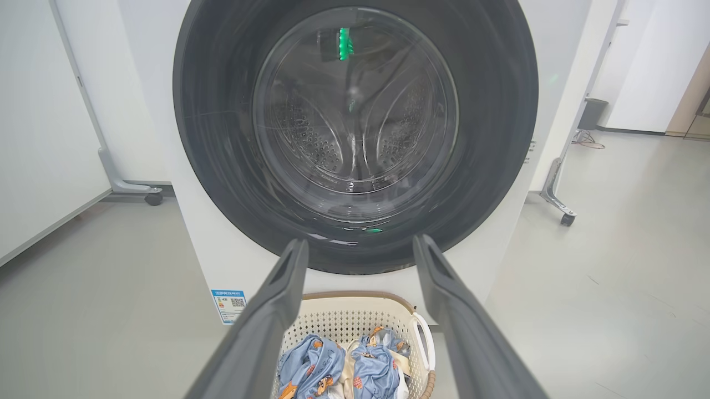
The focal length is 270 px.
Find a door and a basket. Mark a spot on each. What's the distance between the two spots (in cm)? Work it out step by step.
Door: pixel (222, 139), depth ~ 36.9 cm
Basket: pixel (333, 321), depth ~ 56.0 cm
Difference in the image plane ~ 35.5 cm
Depth difference = 56.0 - 36.9 = 19.1 cm
Distance = sqrt(difference in the image plane**2 + depth difference**2) = sqrt(35.5**2 + 19.1**2) = 40.3 cm
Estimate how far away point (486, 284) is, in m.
0.558
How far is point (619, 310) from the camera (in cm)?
70.5
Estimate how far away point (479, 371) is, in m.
0.069
